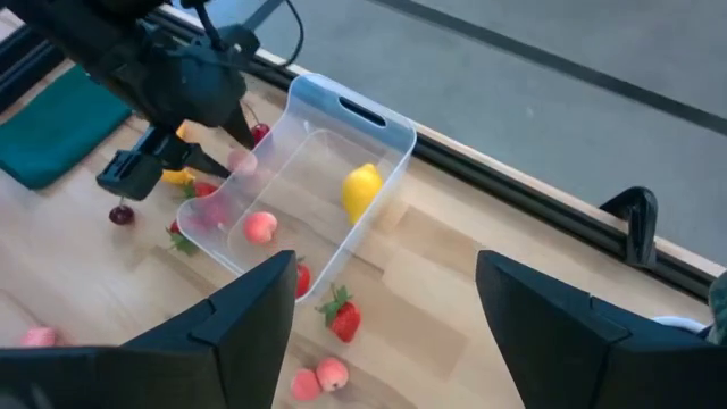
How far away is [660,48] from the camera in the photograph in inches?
57.01

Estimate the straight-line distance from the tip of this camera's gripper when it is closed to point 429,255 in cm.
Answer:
26.7

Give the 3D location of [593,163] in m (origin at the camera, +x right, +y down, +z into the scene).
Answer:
(0.786, -0.142, 1.256)

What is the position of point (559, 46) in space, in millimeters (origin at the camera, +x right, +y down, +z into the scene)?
(788, -638, 1476)

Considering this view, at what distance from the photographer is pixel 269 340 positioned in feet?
0.27

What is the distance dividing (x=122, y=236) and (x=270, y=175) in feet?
0.56

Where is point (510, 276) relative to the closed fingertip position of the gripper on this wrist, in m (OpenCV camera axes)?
(0.025, -0.001, -0.021)

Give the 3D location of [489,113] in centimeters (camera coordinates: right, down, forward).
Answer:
(45.9, -33.6, 135.4)

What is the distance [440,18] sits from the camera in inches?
61.62

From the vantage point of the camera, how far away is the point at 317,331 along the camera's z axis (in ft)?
1.13

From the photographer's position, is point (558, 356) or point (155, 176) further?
point (155, 176)

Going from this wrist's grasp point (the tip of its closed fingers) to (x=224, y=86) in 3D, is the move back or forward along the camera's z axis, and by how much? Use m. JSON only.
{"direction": "forward", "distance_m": 0.175}

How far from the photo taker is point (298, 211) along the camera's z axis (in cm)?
39.0

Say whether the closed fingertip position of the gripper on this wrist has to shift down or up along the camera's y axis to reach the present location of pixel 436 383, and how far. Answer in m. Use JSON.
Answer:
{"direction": "down", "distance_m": 0.139}

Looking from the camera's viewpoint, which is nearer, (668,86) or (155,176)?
(155,176)

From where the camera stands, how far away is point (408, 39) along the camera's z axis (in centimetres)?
152.9

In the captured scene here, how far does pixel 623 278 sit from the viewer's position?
1.149 ft

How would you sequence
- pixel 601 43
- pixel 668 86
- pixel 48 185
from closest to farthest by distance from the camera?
pixel 48 185, pixel 668 86, pixel 601 43

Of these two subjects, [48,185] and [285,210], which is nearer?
[285,210]

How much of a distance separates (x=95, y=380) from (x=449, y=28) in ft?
5.67

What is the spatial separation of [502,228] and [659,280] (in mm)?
149

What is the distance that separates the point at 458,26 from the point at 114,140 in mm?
1463

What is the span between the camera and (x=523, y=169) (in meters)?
1.25

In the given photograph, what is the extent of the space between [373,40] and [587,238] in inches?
54.74

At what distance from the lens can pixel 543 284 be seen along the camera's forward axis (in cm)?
8.2

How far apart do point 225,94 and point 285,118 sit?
95 mm

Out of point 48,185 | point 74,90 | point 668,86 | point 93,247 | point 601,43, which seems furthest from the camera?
point 601,43
